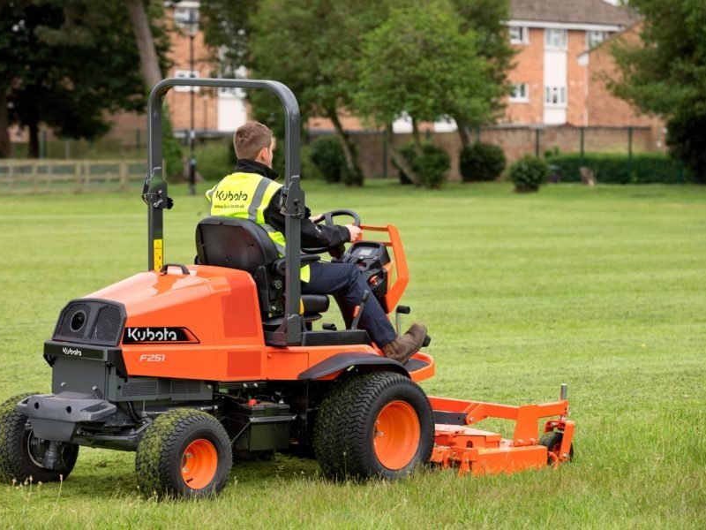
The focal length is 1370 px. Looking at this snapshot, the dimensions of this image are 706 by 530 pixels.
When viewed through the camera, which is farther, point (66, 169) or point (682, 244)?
point (66, 169)

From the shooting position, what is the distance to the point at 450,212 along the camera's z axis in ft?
137

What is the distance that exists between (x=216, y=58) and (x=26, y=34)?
12674 mm

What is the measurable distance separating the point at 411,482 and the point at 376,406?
1.57ft

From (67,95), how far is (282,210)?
67903 millimetres

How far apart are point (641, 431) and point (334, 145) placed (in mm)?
60014

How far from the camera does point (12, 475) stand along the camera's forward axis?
7.99 meters

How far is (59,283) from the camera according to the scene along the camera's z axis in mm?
21011

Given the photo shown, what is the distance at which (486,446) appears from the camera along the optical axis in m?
8.46

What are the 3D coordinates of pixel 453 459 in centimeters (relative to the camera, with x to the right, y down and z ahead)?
(61, 118, 832)

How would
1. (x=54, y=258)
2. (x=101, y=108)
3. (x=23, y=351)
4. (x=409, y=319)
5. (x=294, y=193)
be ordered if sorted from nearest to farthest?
(x=294, y=193)
(x=23, y=351)
(x=409, y=319)
(x=54, y=258)
(x=101, y=108)

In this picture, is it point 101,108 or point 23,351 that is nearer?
point 23,351

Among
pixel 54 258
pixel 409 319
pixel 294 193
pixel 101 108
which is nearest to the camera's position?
pixel 294 193

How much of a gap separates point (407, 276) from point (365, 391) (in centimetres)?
114

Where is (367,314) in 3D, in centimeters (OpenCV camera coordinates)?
(9, 30, 839)

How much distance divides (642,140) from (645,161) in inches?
243

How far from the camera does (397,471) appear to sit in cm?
804

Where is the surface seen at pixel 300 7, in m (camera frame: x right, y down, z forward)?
(-2.53, -12.38, 65.95)

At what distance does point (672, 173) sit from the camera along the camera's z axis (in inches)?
2588

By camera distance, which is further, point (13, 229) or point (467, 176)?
point (467, 176)

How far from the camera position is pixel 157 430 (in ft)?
23.9

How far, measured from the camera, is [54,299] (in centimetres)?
1879

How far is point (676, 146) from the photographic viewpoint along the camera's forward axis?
61854mm
